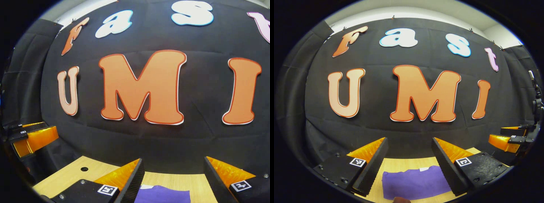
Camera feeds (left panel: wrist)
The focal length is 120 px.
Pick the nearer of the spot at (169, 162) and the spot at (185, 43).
The spot at (185, 43).
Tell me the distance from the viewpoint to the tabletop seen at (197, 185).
Estimated at 37.5cm.
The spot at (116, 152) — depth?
56.9cm from the camera.
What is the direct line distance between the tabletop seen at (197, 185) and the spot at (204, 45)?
Estimated: 70.5cm.
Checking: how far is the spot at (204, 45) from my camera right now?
Its depth is about 31.2cm.
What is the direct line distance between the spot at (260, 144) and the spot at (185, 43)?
Best guess: 64.7cm.
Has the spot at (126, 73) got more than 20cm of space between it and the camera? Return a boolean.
true
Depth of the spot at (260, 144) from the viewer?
Roughly 28.3cm.
